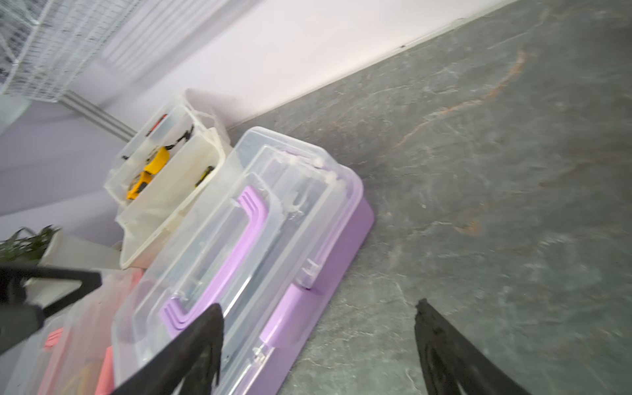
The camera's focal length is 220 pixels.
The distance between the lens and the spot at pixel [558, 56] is 24.7 centimetres.
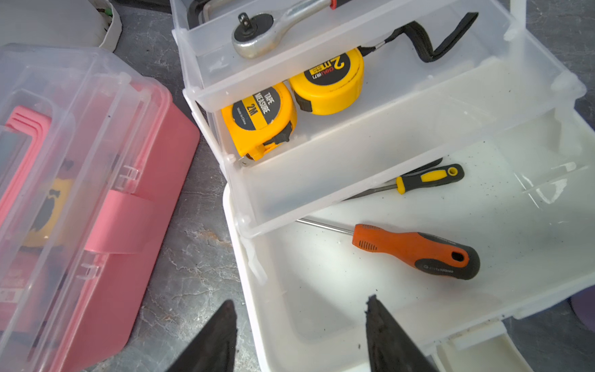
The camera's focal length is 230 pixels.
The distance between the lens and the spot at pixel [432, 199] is 22.5 centimetres.
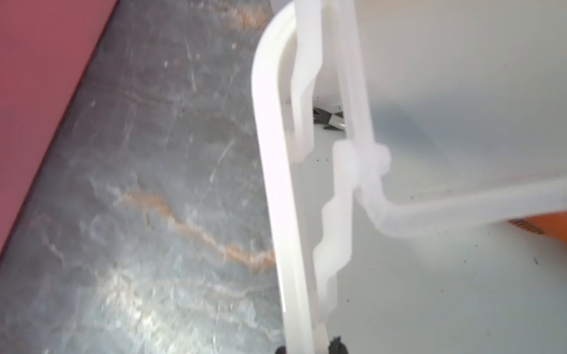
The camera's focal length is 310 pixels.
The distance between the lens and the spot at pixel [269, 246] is 15.1 centimetres.
